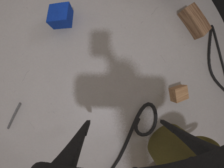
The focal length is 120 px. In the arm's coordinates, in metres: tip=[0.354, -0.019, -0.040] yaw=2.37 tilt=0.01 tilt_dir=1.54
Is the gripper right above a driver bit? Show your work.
Driver bit: pixel (14, 115)
Going straight down, the gripper lands at: (123, 115)
Error right in the image ≈ -0.204 m
Error up in the image ≈ -0.016 m
Image right, in the arm's axes = (cos(yaw), sin(yaw)) = (cos(2.37), sin(2.37)) = (-0.717, 0.697)
Image up, in the arm's axes = (-sin(yaw), cos(yaw)) = (-0.697, -0.717)
Move = error right × image right + error up × image up = -0.204 × (-0.717, 0.697) + (-0.016) × (-0.697, -0.717) = (0.157, -0.131) m
New position = tip + move = (0.354, -0.019) + (0.157, -0.131) = (0.511, -0.150) m
Distance to move = √(0.157² + (-0.131)²) = 0.204 m
Lined up (within 0.02 m)? 0.204 ≥ 0.02, so no
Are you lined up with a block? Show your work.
Block: pixel (178, 93)
Going straight down, the gripper lands at: (123, 115)
Error right in the image ≈ 0.085 m
Error up in the image ≈ 0.039 m
Image right, in the arm's axes = (cos(yaw), sin(yaw)) = (cos(2.37), sin(2.37)) = (-0.717, 0.697)
Image up, in the arm's axes = (-sin(yaw), cos(yaw)) = (-0.697, -0.717)
Move = error right × image right + error up × image up = 0.085 × (-0.717, 0.697) + 0.039 × (-0.697, -0.717) = (-0.088, 0.031) m
New position = tip + move = (0.354, -0.019) + (-0.088, 0.031) = (0.266, 0.012) m
Distance to move = √((-0.088)² + 0.031²) = 0.093 m
Lined up (within 0.02 m)? 0.093 ≥ 0.02, so no
